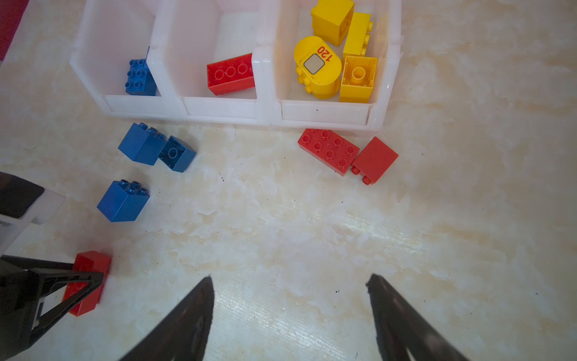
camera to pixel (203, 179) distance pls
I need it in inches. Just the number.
10.7
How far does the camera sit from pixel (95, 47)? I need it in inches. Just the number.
9.9
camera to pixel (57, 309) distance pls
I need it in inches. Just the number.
7.8
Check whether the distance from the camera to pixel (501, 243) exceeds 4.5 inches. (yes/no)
yes
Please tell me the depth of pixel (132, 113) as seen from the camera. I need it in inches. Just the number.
10.5
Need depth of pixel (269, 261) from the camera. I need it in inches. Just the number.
9.4
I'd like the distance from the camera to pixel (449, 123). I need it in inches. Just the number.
8.9
